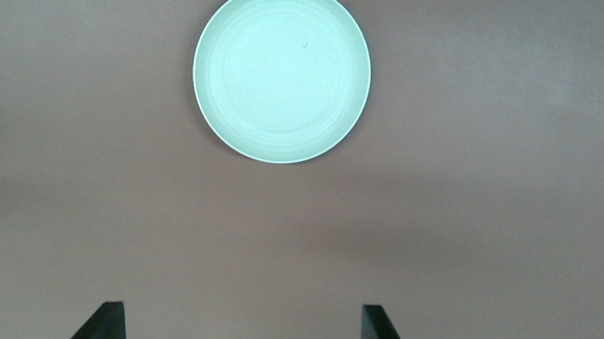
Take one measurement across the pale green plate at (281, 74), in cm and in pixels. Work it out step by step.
Real size ≈ 22.4 cm
Edge pixels: (194, 72), (370, 72)
Size in the image = 370 - 194 = 176 px
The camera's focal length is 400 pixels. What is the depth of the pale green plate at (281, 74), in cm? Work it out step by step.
Depth = focal length × real size / size in the image = 400 × 22.4 / 176 = 50.9 cm
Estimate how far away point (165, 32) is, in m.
0.515
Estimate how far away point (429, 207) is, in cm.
58.4
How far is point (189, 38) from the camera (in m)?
0.518
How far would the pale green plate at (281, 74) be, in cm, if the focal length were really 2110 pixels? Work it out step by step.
Depth = focal length × real size / size in the image = 2110 × 22.4 / 176 = 268.5 cm
